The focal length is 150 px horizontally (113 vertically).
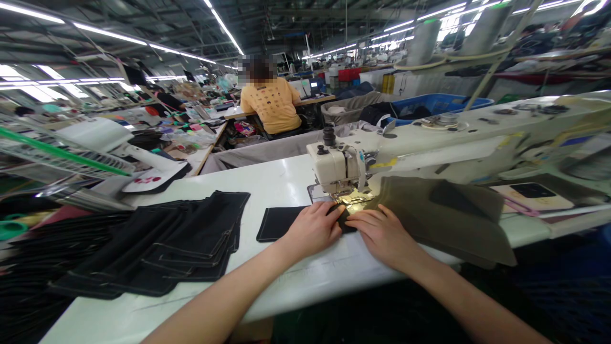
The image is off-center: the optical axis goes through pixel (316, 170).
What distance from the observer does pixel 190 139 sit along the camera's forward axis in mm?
916

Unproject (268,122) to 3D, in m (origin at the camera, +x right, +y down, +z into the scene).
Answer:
(-0.437, -0.592, 1.367)

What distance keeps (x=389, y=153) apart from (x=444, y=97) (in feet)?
4.980

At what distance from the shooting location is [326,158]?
0.216 meters

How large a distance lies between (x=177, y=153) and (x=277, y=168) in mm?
800

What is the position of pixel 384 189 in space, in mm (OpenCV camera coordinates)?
(181, 64, 392)

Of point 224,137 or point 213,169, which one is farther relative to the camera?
point 224,137

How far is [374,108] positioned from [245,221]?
3.983ft

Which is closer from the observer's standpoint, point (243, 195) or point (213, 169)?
point (243, 195)

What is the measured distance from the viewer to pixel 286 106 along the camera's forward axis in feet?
4.199

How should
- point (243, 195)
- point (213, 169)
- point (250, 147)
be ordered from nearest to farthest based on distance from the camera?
point (243, 195)
point (213, 169)
point (250, 147)

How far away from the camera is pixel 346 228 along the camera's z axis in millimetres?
319

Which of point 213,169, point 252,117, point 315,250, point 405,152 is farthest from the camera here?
point 252,117

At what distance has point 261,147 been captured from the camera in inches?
35.69

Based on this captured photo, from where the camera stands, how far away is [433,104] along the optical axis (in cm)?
126.8

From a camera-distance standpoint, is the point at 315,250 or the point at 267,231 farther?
the point at 267,231

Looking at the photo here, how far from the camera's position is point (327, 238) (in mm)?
276

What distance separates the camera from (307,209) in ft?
1.064

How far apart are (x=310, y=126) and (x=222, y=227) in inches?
72.58

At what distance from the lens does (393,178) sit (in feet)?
1.390

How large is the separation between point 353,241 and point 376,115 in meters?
1.025

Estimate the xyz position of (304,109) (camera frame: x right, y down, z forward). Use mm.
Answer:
(-142, -959, 1738)

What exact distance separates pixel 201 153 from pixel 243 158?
24.8cm
